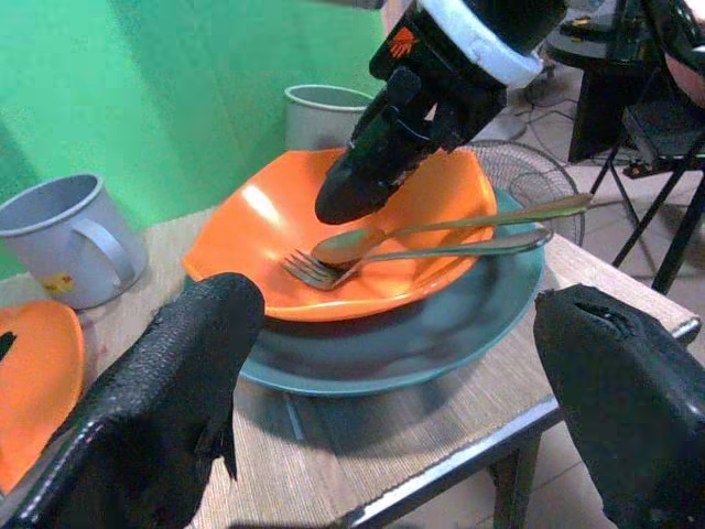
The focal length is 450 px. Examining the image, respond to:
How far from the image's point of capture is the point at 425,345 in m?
0.247

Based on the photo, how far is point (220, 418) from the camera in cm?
7.7

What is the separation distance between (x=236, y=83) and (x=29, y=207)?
0.630ft

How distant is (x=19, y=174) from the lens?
1.184 feet

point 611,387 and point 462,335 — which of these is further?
point 462,335

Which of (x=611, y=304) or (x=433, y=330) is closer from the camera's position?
(x=611, y=304)

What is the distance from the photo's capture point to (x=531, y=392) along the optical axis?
233 mm

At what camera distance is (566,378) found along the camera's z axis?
0.087m

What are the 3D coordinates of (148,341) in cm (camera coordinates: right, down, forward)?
(-3.1, 1.1, 6.7)

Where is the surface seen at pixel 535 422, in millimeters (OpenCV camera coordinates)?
(90, 78, 223)

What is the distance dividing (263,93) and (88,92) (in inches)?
5.50

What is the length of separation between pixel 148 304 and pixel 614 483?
13.01 inches

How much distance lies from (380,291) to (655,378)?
0.741 feet

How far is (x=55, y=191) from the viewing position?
0.349 m

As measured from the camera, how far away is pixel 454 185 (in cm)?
29.1

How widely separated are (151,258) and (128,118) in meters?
0.119

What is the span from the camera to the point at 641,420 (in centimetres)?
6.7

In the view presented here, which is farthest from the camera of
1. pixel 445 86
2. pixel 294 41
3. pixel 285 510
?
pixel 294 41

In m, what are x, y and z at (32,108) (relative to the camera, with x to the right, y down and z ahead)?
(-0.251, -0.122, 0.344)

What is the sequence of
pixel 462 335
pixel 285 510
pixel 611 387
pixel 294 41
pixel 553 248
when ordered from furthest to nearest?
1. pixel 294 41
2. pixel 553 248
3. pixel 462 335
4. pixel 285 510
5. pixel 611 387

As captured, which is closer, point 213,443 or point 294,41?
point 213,443

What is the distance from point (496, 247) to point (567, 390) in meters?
0.136

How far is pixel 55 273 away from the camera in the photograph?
0.306 metres
